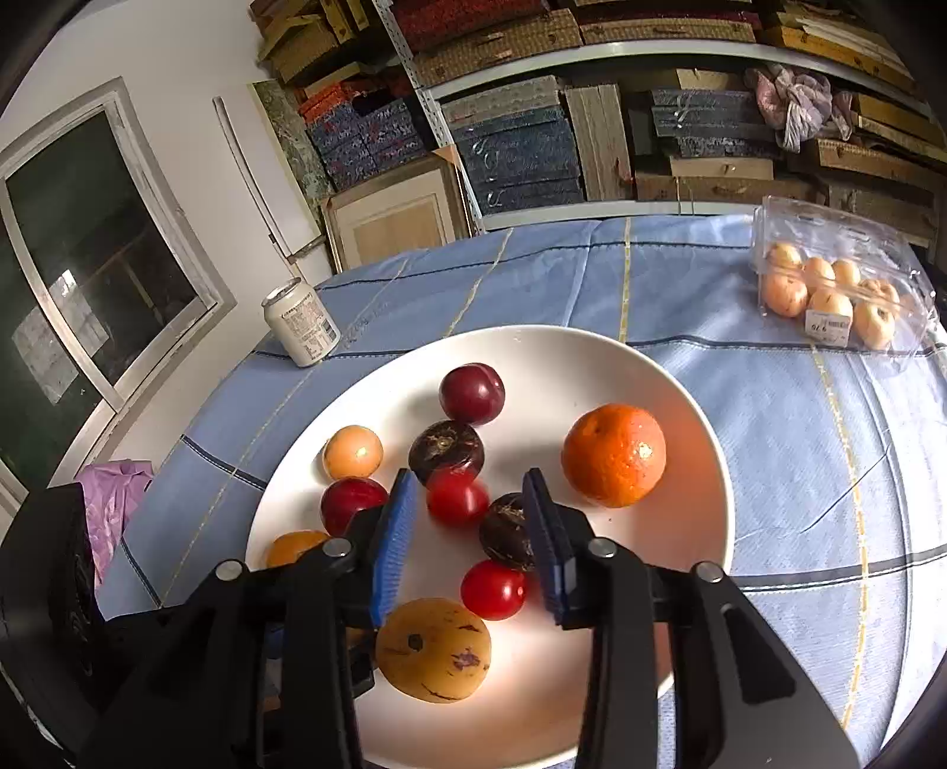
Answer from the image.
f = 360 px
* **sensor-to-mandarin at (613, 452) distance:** 5 inches
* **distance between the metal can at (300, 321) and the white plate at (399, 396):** 7 inches
